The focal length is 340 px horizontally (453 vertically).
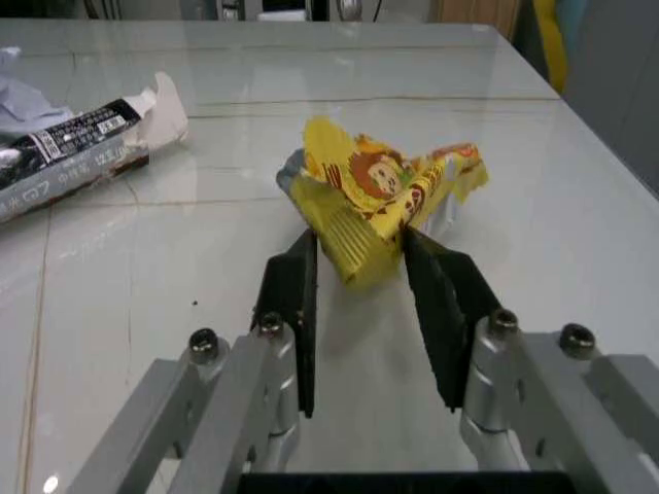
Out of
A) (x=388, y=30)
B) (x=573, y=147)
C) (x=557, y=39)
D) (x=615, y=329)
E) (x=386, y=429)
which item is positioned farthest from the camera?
(x=557, y=39)

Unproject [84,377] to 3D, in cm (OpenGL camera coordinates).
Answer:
(-8.1, -3.3, -10.9)

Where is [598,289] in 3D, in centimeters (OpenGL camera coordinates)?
(10.9, -1.3, -13.1)

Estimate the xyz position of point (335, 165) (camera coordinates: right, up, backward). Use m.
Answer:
(0.003, 0.025, -0.134)

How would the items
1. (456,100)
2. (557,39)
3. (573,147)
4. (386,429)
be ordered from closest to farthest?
(386,429)
(573,147)
(456,100)
(557,39)

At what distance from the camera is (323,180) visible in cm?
12.7

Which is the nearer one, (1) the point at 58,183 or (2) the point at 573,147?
(1) the point at 58,183

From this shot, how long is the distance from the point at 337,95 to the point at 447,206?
19.4 cm

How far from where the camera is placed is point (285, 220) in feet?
0.56

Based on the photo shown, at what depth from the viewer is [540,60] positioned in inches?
56.26

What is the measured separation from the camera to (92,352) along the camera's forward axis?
0.12 m

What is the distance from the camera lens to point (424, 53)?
43.3cm

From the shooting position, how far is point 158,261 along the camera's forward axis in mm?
150

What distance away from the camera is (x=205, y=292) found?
0.14 metres

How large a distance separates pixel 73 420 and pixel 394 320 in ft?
0.35

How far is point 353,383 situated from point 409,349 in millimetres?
22

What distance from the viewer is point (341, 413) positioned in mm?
100

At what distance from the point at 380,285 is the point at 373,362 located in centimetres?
3.2

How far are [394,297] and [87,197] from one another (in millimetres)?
182

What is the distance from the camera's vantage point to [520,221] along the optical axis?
16.4 cm

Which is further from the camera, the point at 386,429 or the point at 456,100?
the point at 456,100

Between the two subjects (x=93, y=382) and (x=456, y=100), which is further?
(x=456, y=100)
